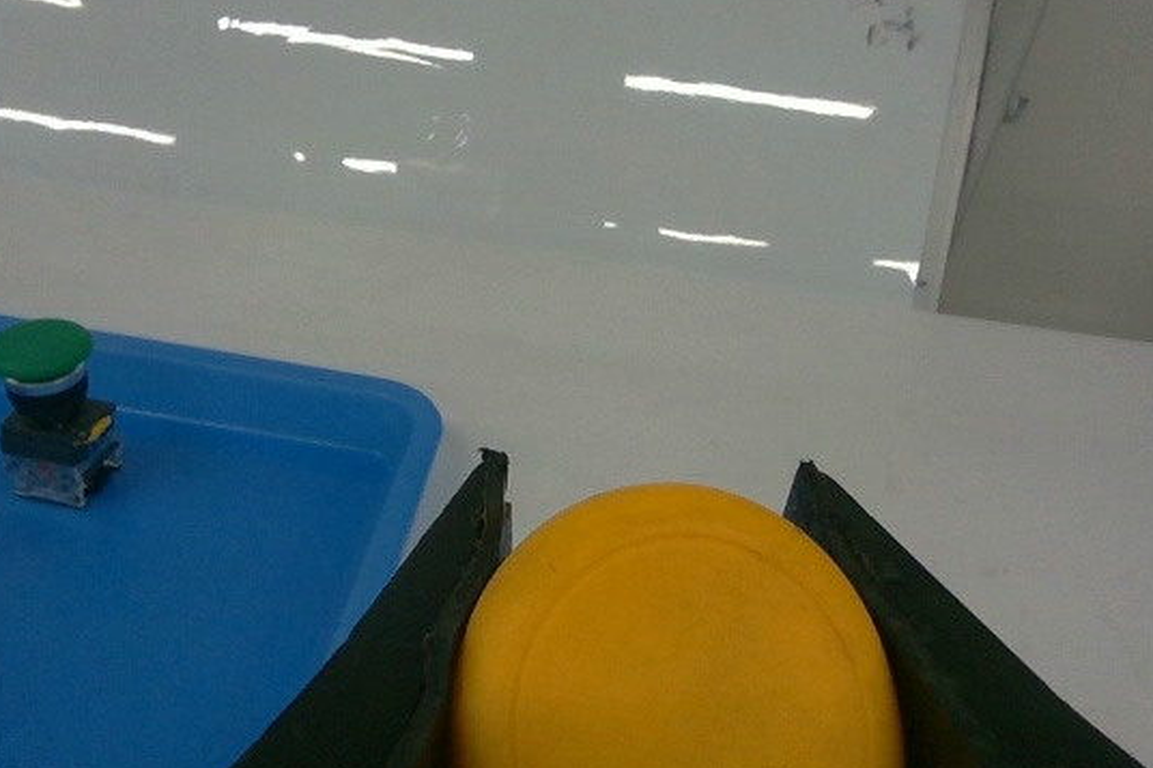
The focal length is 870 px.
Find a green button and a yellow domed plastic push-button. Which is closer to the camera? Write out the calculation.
Green button: pixel (41, 349), depth ≈ 34.3 cm
Yellow domed plastic push-button: pixel (667, 644), depth ≈ 7.1 cm
Compare the depths: 7.1 < 34.3
Answer: yellow domed plastic push-button
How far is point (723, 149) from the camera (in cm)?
63.2
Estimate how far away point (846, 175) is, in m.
0.635
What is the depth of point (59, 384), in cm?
34.0
